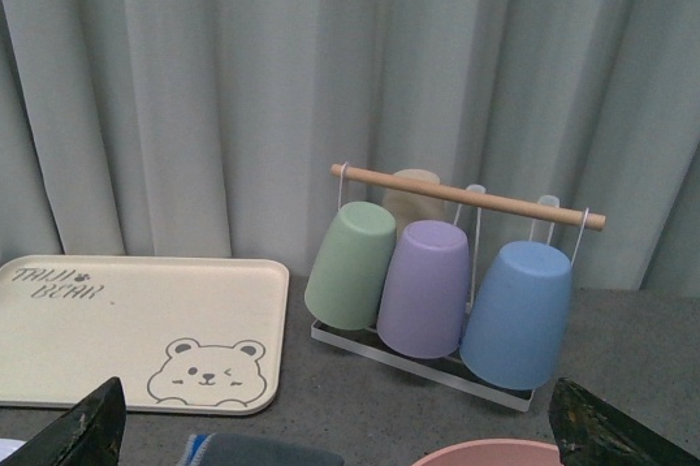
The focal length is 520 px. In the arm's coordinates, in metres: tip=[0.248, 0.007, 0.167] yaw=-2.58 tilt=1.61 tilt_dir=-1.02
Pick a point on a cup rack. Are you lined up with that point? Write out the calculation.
Cup rack: at (469, 198)
Going straight down, the gripper lands: below the image
Offset right in the image ≈ 0.166 m
Offset up in the image ≈ 0.391 m
Image right, in the arm's axes = (cos(yaw), sin(yaw)) = (cos(-2.58), sin(-2.58)) = (-0.846, -0.533)
Image up, in the arm's axes = (-sin(yaw), cos(yaw)) = (0.533, -0.846)
Move = offset right · image right + offset up · image up = 0.166 · (-0.846, -0.533) + 0.391 · (0.533, -0.846) = (0.068, -0.419) m
New position = tip + move = (0.248, 0.007) + (0.068, -0.419) = (0.316, -0.412) m
Distance to move = √(0.068² + (-0.419)²) = 0.424 m
Lined up (within 0.02 m)? 0.424 ≥ 0.02, so no
